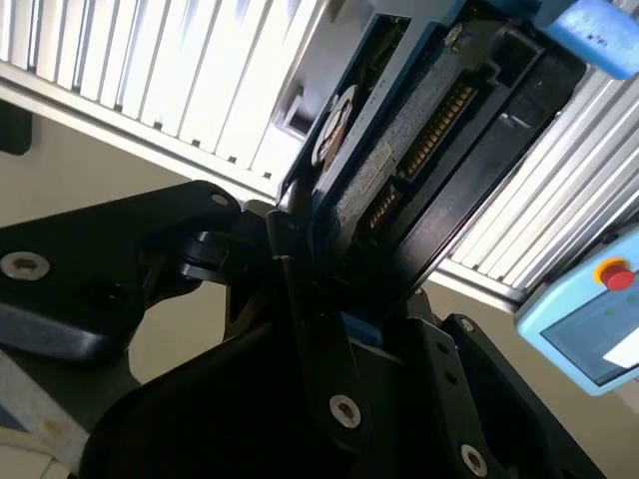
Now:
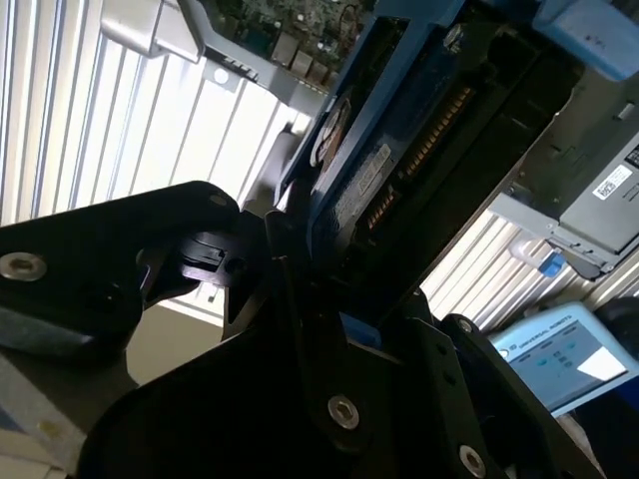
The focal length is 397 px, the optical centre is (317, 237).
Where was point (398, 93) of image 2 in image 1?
on the gripper
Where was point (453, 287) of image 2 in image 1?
[589, 150]
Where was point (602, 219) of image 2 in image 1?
out of view
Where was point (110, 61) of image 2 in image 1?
out of view
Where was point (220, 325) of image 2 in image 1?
hidden
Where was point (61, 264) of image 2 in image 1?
on the gripper
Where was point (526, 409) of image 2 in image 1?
on the gripper
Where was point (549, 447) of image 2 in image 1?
on the gripper
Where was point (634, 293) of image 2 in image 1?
out of view
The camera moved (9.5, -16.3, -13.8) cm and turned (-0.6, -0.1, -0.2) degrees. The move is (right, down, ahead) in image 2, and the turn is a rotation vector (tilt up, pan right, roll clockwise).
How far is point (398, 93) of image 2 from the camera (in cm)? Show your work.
Same point in image 1: it moves with the camera, so can't triangulate
Estimated depth: about 10.7 cm
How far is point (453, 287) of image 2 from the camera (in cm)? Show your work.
Same point in image 1: (589, 150)
Lens distortion: small
With the camera's turn undone = (589, 150) rotated by (0.6, 0.1, 0.2) degrees = (591, 146)
Shift in y = 146 - 287 = -141 px
Pixels from centre = 146 - 237 = -91 px
Depth = (focal length * move down - pixels from centre * move ahead) / shift = (397 * (-16.3) - (-91) * (-13.8)) / (-141) = (-6471.1 - 1255.8) / (-141) = -7726.9 / (-141) = 54.8 cm
